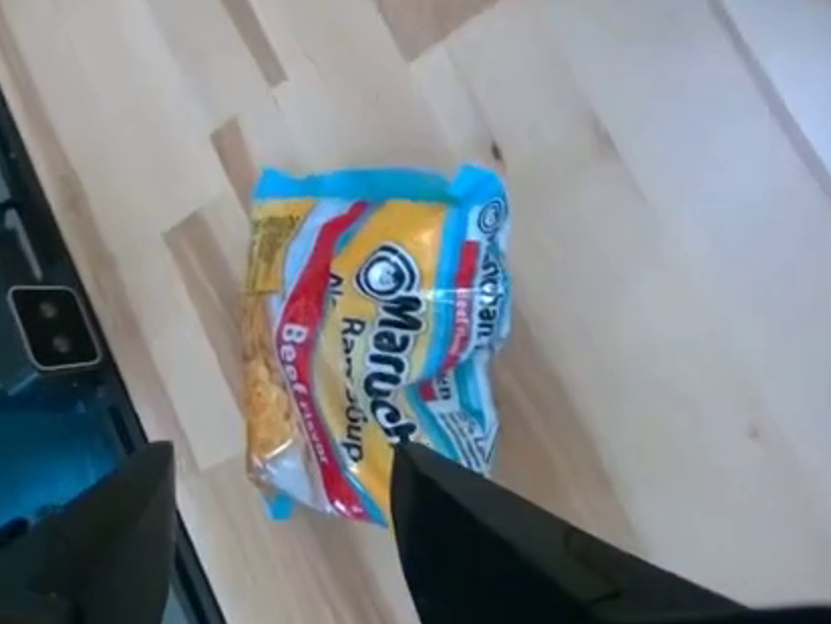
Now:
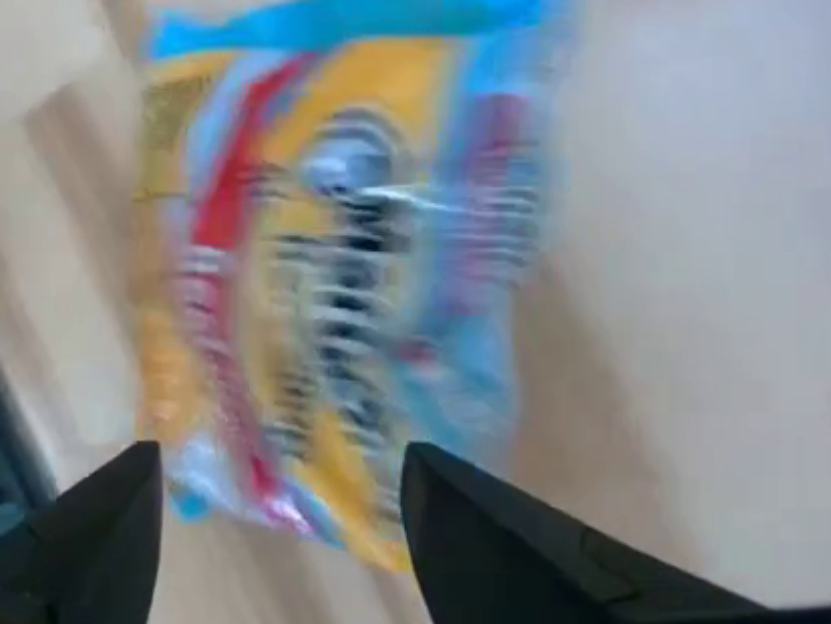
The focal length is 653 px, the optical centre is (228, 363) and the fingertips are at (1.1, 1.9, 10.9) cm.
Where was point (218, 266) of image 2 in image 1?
[303, 337]
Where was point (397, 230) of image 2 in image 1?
[415, 317]
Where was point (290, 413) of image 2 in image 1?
[351, 433]
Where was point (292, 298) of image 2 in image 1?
[350, 358]
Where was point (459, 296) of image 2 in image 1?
[457, 357]
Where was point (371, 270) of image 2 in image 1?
[400, 340]
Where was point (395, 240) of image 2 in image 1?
[414, 323]
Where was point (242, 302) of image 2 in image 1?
[319, 360]
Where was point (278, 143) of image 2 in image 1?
[340, 262]
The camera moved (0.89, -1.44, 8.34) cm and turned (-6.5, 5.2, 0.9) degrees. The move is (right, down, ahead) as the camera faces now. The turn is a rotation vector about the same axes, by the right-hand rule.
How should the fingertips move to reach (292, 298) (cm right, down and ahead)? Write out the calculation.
In image 1: (350, 358)
Lens distortion: small, but there's too little parallax to triangulate reliably
Estimated depth ≈ 13.8 cm
Right of the camera = (x - centre x) · depth / focal length = (292 - 228) · 13.8 / 653 = 1.4 cm
Down from the camera = (y - centre y) · depth / focal length = (298 - 363) · 13.8 / 653 = -1.4 cm
Offset = (right, down, depth) - fingertips = (1.4, -1.4, 13.8) - (1.1, 1.9, 10.9) = (0.3, -3.3, 2.9) cm
Is that point where the fingertips would close? no
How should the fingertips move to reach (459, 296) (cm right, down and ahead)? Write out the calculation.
In image 1: (457, 357)
Lens distortion: small
Without the rotation = (457, 357) rotated by (6.5, -5.2, -0.9) degrees = (393, 281)
Shift in x = 393 - 459 = -66 px
Pixels from centre = 393 - 228 = 165 px
Depth = (focal length · move right - pixels from centre · move ahead) / shift = (653 · 0.89 - 165 · 8.34) / (-66) = (581.17 - 1376.1) / (-66) = -794.93 / (-66) = 12.0 cm
Right of the camera = (x - centre x) · depth / focal length = (459 - 228) · 12.0 / 653 = 4.2 cm
Down from the camera = (y - centre y) · depth / focal length = (296 - 363) · 12.0 / 653 = -1.2 cm
Offset = (right, down, depth) - fingertips = (4.2, -1.2, 12.0) - (1.1, 1.9, 10.9) = (3.1, -3.1, 1.1) cm
Is that point where the fingertips would close? no
